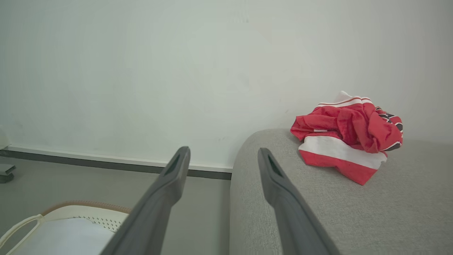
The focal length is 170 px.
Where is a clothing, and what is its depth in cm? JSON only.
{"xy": [345, 136], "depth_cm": 30.0}
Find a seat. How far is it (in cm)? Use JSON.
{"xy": [371, 212], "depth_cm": 23.5}
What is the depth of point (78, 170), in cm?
73.7
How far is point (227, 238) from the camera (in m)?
0.55
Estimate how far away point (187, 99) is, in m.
0.59
